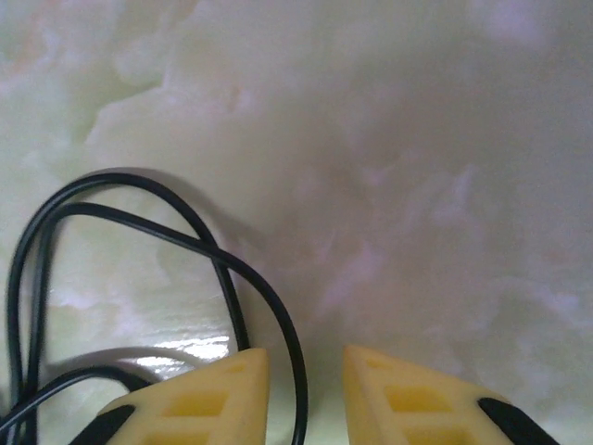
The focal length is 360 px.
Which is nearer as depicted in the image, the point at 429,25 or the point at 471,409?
the point at 471,409

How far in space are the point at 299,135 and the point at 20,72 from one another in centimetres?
7.7

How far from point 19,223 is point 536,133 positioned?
13.8 cm

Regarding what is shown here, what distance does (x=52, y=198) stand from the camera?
98mm

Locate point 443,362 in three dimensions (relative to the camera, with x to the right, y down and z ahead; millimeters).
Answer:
(38, 37, 94)

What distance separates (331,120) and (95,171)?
64 millimetres

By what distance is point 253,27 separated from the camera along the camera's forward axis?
0.087m

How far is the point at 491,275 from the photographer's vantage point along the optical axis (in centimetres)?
9.0

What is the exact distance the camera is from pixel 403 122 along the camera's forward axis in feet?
0.283

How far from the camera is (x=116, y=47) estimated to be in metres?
0.091

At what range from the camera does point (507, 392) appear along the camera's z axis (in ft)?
0.307

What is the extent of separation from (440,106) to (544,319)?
0.059 metres

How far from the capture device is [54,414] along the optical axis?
0.364ft

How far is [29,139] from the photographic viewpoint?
0.320ft

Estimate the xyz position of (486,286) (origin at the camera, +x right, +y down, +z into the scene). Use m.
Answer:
(0.047, 0.016, 0.090)

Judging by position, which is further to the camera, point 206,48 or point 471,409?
point 206,48

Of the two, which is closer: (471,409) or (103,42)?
(471,409)
